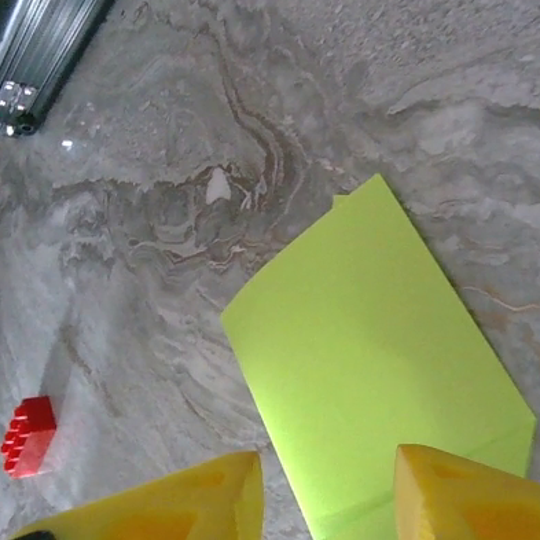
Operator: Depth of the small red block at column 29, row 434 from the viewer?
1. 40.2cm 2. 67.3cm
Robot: 1.
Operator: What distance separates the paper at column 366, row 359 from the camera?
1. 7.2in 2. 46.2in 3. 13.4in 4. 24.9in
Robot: 1.
